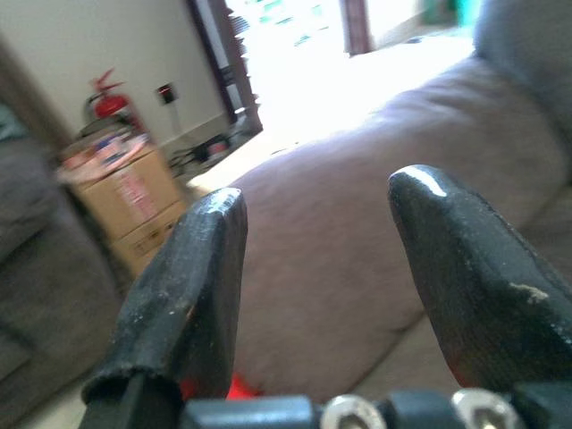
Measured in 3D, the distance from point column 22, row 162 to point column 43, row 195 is one hundred thirty-three millimetres.
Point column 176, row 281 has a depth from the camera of fifty-nine millimetres.
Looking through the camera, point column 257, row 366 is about three hundred sixty-three millimetres away.
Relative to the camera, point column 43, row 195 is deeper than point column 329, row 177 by three hundred twenty-nine millimetres.
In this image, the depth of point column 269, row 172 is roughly four hundred seventy-six millimetres.
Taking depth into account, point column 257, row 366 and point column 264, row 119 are eight hundred seventy-four millimetres apart.
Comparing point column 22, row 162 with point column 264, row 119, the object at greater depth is point column 264, row 119.
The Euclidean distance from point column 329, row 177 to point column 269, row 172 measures eighty-three millimetres.
